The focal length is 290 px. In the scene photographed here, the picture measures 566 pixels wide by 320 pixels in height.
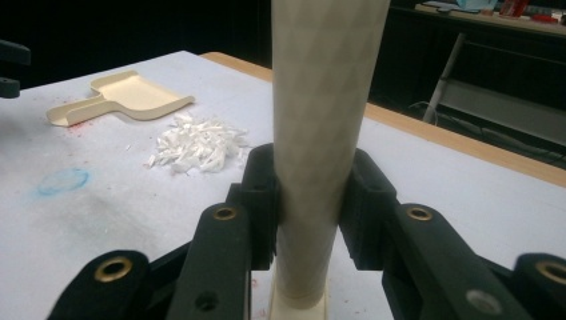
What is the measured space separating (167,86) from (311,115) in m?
0.535

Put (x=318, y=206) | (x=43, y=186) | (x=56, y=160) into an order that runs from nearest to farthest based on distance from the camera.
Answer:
(x=318, y=206)
(x=43, y=186)
(x=56, y=160)

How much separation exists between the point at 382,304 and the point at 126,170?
31.0 cm

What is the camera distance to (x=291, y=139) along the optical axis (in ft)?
0.256

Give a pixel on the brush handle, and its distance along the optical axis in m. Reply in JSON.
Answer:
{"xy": [321, 100], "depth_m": 0.069}

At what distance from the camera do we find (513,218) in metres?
0.322

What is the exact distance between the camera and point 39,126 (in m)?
0.411

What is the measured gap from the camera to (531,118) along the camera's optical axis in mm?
1340

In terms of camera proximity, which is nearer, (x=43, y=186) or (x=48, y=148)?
(x=43, y=186)

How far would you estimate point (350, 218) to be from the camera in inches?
3.45

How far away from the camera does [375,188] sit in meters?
0.080

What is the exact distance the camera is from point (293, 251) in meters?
0.105

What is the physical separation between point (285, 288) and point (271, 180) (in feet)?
0.246

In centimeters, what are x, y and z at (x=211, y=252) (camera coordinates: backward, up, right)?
(-6.1, -1.9, -1.5)

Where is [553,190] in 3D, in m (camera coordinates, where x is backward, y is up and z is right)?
(-0.364, -0.037, 0.344)

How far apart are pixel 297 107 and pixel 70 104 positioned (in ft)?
1.664

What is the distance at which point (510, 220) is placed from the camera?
0.318m

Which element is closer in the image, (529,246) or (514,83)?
(529,246)
